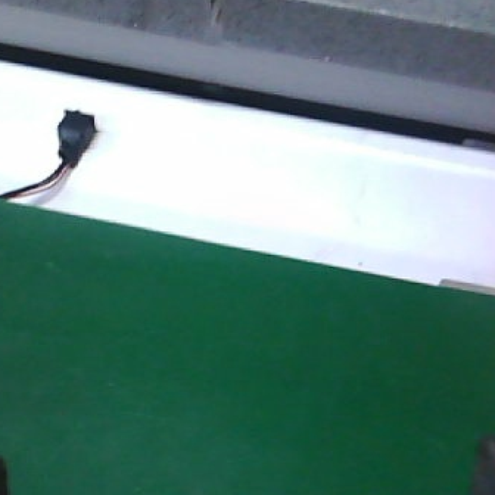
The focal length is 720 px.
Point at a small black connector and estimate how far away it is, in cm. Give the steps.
Location: (77, 128)
Edges: (58, 128), (88, 146)
Apparent size = √((88 - 58)² + (146 - 128)²) = 35 px
True size ≈ 2.2 cm
Depth = focal length × true size / apparent size = 720 × 2.2 / 35 = 45.3 cm
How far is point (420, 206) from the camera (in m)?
0.459
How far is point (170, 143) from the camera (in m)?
0.485
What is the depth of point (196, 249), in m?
0.351
